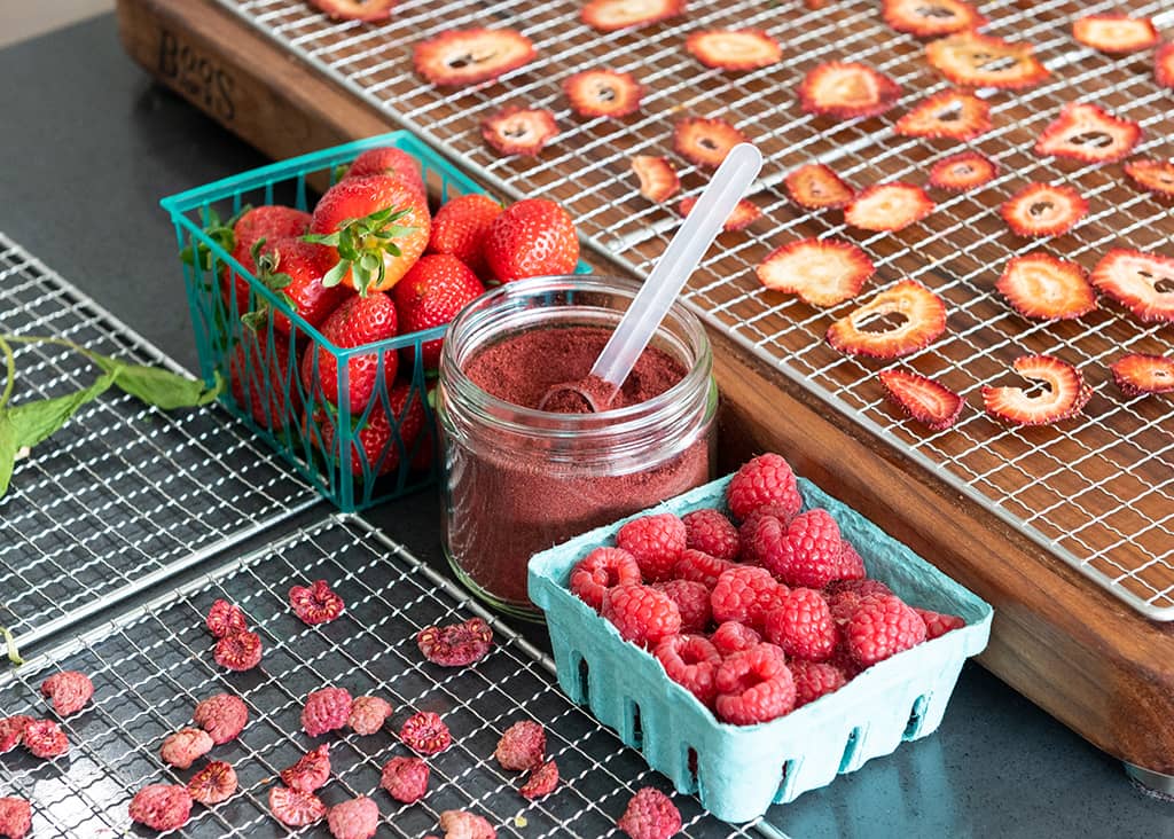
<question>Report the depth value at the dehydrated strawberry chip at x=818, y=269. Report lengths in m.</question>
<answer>Estimated at 0.879 m.</answer>
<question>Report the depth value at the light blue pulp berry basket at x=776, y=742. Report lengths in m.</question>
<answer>Estimated at 0.712 m.</answer>
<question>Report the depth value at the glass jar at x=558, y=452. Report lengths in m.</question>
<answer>Estimated at 0.780 m.</answer>
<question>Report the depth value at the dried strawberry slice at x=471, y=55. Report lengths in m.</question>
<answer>Estimated at 1.005 m.</answer>
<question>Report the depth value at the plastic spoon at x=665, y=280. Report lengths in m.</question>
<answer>Estimated at 0.796 m.</answer>
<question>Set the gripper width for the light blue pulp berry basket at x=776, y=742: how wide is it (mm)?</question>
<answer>The light blue pulp berry basket at x=776, y=742: about 110 mm.</answer>
